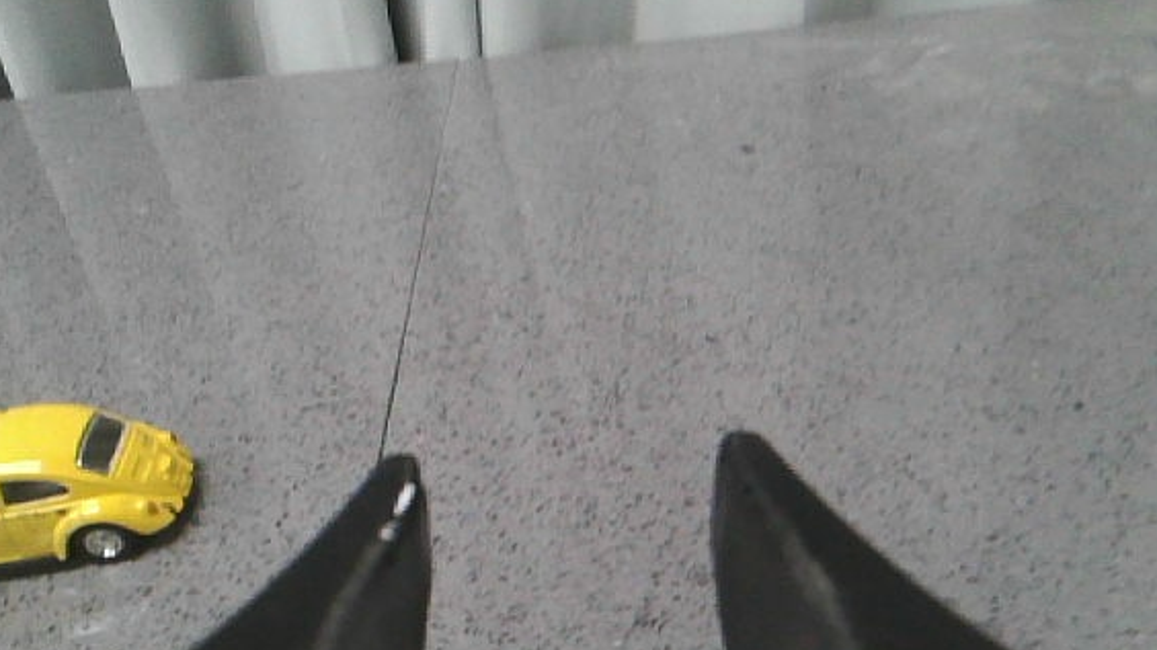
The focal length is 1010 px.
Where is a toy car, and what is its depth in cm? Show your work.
Position in the image: (40, 480)
Edge pixels: (37, 404), (56, 556)
Apparent size = √((56 - 37)² + (556 - 404)²) = 153 px
Physical size ≈ 4.9 cm
Distance = focal length · physical size / apparent size = 1010 · 4.9 / 153 = 32.3 cm
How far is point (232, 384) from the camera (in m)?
0.397
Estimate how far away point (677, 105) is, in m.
0.599
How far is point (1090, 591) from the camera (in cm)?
27.9
